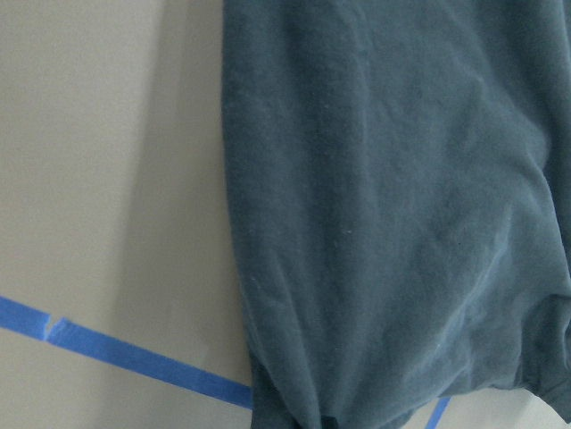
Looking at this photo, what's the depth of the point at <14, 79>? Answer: 130mm.
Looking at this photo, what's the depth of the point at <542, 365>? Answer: 295mm.
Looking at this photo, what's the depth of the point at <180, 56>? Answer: 152mm.
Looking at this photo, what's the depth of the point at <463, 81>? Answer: 218mm.
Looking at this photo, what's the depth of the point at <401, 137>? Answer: 195mm.
